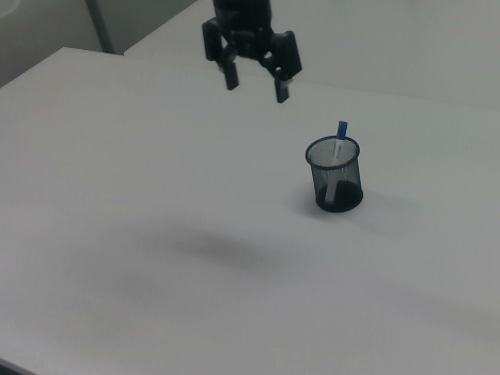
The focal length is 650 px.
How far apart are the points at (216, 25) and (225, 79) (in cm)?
8.2
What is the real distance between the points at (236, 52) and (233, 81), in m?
0.064
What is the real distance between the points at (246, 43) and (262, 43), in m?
0.022
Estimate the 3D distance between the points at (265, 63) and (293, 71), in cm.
3.8
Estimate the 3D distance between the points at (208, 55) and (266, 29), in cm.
12.0
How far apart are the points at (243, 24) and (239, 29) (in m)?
0.009
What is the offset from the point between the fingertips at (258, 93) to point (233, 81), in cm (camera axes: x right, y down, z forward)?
-3.7, -1.8, 1.6
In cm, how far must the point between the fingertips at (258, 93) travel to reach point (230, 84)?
4.5
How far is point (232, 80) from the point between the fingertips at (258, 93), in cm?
4.5
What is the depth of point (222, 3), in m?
0.823
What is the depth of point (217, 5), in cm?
83.3
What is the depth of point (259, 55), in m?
0.863
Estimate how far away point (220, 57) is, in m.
0.916
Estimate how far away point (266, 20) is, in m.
0.847
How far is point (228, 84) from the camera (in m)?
0.939
